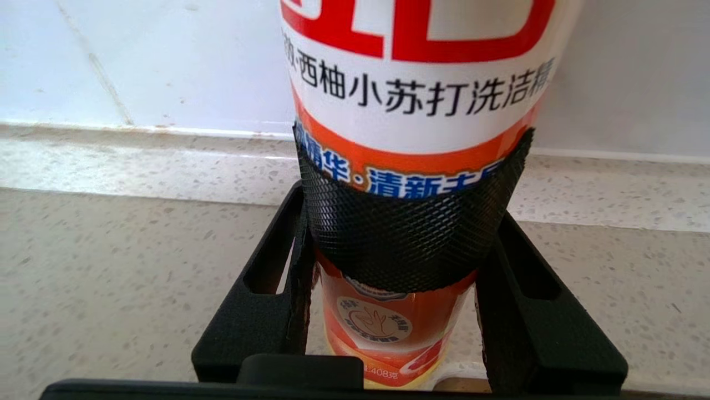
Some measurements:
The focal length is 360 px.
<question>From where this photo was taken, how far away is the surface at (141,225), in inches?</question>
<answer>8.6 inches</answer>
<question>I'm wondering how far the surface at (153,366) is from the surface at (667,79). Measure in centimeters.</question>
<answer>27.1 centimeters</answer>
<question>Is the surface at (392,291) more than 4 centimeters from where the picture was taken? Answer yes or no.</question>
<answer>yes</answer>
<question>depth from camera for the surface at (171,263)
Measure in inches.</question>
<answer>7.9 inches</answer>
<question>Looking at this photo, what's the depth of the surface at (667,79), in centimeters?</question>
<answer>16.6 centimeters</answer>
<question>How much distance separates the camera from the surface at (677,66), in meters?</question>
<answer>0.161 meters</answer>
